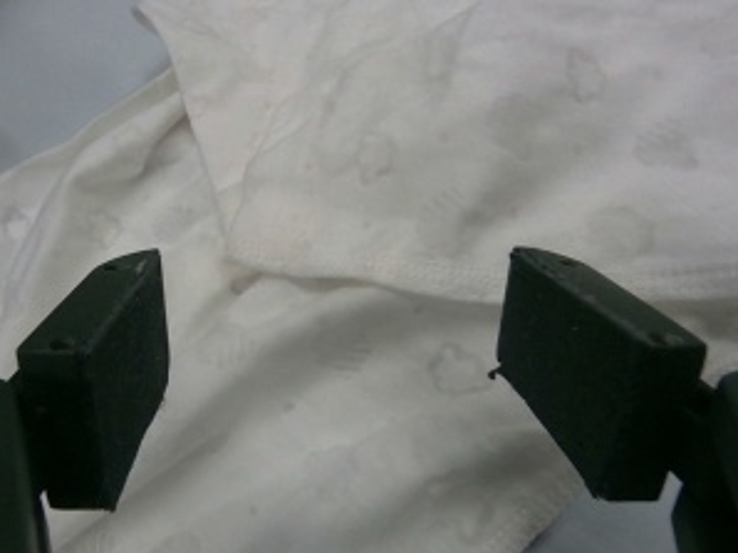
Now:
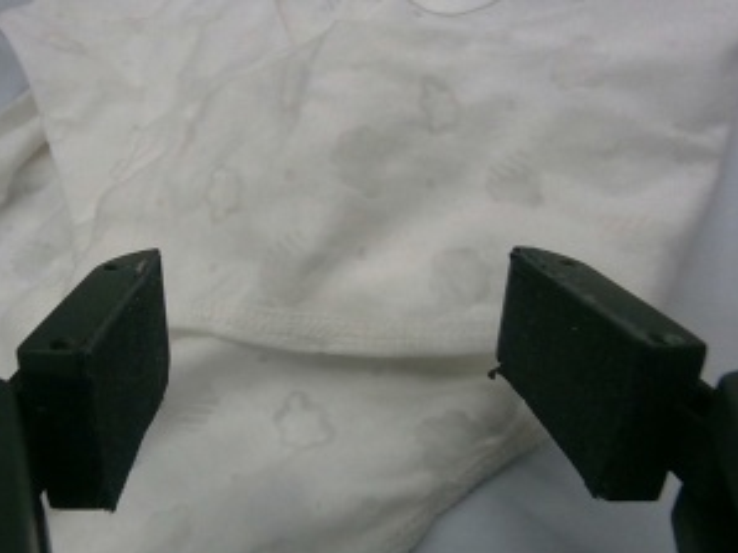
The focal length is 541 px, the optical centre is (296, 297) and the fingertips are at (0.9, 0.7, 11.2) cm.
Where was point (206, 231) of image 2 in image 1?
[358, 192]
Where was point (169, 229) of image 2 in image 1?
[319, 190]
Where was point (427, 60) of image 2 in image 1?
[572, 33]
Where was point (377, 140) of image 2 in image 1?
[528, 106]
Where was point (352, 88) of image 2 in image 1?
[502, 57]
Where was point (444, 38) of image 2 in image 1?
[588, 12]
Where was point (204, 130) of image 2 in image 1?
[344, 102]
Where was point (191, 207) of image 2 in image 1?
[342, 169]
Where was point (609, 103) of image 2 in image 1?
out of view
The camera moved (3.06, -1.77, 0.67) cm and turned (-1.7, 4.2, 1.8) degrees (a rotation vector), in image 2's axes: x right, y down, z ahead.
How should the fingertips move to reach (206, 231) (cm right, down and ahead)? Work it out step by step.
Match in image 1: (358, 192)
Lens distortion: small
Without the rotation = (358, 192) rotated by (1.7, -4.2, -1.8) degrees = (315, 175)
Disparity in x = 315 - 206 = 109 px
Pixels from centre = 315 - 296 = 19 px
Depth = (focal length · move right - pixels from centre · move ahead) / disparity = (541 · 3.06 - 19 · 0.67) / 109 = (1655.46 - 12.73) / 109 = 1642.73 / 109 = 15.1 cm
Right of the camera = (x - centre x) · depth / focal length = (206 - 296) · 15.1 / 541 = -2.5 cm
Down from the camera = (y - centre y) · depth / focal length = (231 - 297) · 15.1 / 541 = -1.8 cm
From the fingertips = (right, down, depth) - fingertips = (-2.5, -1.8, 15.1) - (0.9, 0.7, 11.2) = (-3.4, -2.5, 3.9) cm
Is that point where the fingertips would close? no
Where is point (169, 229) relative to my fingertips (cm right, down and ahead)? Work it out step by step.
Match in image 1: (319, 190)
Lens distortion: small
Without the rotation = (319, 190) rotated by (1.7, -4.2, -1.8) degrees = (276, 173)
Disparity in x = 276 - 169 = 107 px
Pixels from centre = 276 - 296 = -20 px
Depth = (focal length · move right - pixels from centre · move ahead) / disparity = (541 · 3.06 - (-20) · 0.67) / 107 = (1655.46 - (-13.4)) / 107 = 1668.86 / 107 = 15.6 cm
Right of the camera = (x - centre x) · depth / focal length = (169 - 296) · 15.6 / 541 = -3.7 cm
Down from the camera = (y - centre y) · depth / focal length = (229 - 297) · 15.6 / 541 = -2.0 cm
From the fingertips = (right, down, depth) - fingertips = (-3.7, -2.0, 15.6) - (0.9, 0.7, 11.2) = (-4.6, -2.7, 4.4) cm
Is that point where the fingertips would close? no
